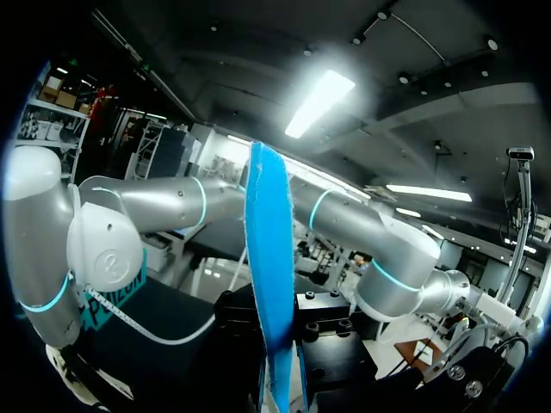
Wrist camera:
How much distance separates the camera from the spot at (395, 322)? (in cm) 221.8 centimeters.
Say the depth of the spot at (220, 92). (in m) 3.349 meters.
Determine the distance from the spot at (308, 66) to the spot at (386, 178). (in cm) 363.1 centimeters.
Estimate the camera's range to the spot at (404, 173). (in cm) 349.5 centimeters.
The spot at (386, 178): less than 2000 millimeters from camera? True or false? False.
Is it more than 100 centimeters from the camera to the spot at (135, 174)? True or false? True.
